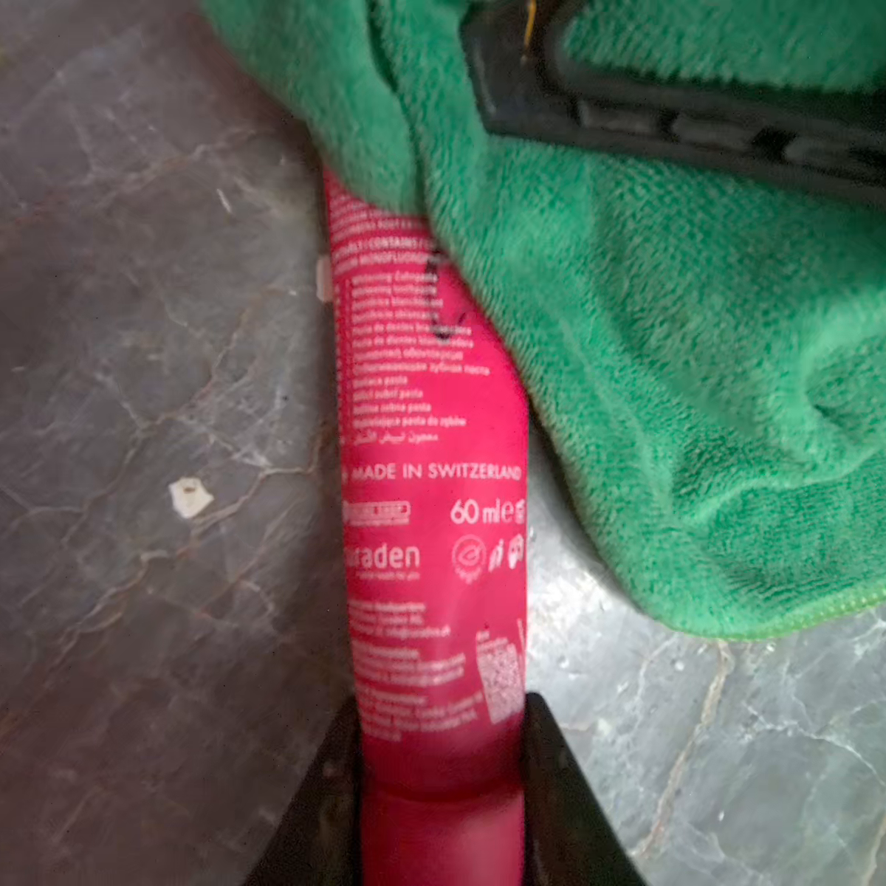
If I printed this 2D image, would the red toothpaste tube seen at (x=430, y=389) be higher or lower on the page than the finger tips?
higher
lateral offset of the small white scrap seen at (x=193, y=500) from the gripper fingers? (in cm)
4.8 cm left
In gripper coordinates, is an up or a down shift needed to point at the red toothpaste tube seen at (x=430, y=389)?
up
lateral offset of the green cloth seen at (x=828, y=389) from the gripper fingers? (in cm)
6.5 cm right
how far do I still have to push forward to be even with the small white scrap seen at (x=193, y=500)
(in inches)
0.7 in
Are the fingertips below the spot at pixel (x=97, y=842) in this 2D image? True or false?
false
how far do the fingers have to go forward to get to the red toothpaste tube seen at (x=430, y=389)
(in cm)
1.3 cm
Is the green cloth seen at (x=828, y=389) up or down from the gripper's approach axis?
up
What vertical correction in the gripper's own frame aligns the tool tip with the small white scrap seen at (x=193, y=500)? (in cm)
3.6 cm up
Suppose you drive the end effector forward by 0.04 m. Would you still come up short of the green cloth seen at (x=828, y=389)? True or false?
false
